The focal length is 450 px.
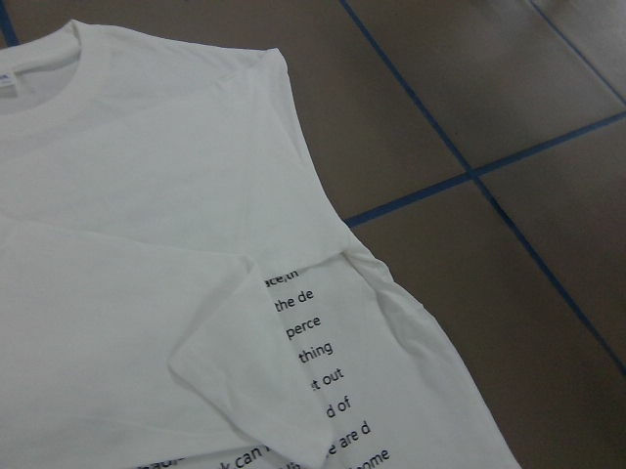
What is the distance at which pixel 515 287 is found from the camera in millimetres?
464

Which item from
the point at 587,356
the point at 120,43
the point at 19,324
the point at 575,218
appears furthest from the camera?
the point at 575,218

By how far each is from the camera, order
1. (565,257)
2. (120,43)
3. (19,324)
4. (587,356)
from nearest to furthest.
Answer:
(19,324) → (120,43) → (587,356) → (565,257)

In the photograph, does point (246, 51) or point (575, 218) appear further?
point (575, 218)

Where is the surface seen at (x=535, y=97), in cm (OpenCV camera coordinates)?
(31.2, -19.7, 63.9)

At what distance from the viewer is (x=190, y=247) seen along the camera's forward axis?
1.200 feet

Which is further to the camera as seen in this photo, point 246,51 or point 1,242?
point 246,51

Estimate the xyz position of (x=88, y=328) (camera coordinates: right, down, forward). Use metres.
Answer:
(-0.157, 0.064, 0.317)

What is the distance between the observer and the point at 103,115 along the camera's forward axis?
392mm

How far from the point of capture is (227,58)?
0.46 metres

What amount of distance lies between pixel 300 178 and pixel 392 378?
0.640 feet

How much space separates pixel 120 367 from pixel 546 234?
45.5 cm

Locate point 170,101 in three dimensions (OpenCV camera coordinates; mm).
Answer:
(-131, -125, 419)

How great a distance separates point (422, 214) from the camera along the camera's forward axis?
0.47m

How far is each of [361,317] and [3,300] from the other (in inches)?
10.41

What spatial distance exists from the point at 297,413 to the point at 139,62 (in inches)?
13.38

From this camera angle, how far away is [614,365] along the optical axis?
452mm

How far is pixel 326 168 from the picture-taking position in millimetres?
468

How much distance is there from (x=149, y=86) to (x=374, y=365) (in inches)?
12.53

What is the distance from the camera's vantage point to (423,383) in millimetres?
370

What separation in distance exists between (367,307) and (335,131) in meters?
0.21

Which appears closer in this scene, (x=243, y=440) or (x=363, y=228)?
(x=243, y=440)

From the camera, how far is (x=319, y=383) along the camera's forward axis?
0.34 m
